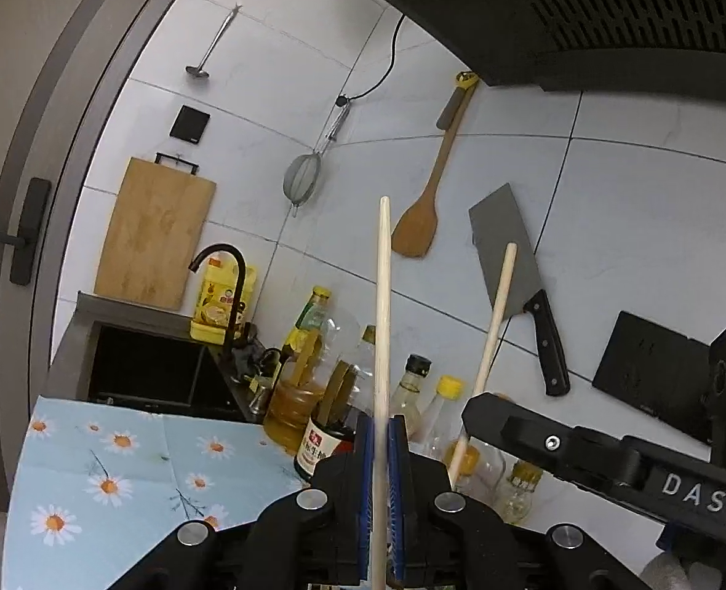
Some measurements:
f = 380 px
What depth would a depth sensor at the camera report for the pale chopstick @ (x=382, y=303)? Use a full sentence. Relative to the camera, the pale chopstick @ (x=382, y=303) sits at a depth of 134 mm.
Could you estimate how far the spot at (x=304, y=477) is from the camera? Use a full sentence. The image puts the spot at (x=304, y=477) at a depth of 538 mm.
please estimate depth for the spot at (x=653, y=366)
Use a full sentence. The camera depth at the spot at (x=653, y=366) is 299 mm.
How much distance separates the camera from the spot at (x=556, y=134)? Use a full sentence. Relative to the camera, the spot at (x=556, y=134) sits at a depth of 461 mm.
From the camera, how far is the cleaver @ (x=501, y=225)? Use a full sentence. Measured from the camera, the cleaver @ (x=501, y=225) is 490 mm away.
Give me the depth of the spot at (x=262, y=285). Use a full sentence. Along the camera's viewing axis, the spot at (x=262, y=285) is 1115 mm out.
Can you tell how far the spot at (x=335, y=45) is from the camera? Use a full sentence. The z-distance from the camera to the spot at (x=335, y=45) is 1012 mm.
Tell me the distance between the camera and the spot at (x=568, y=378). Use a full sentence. In camera coordinates, the spot at (x=568, y=378) has a depth of 375 mm.
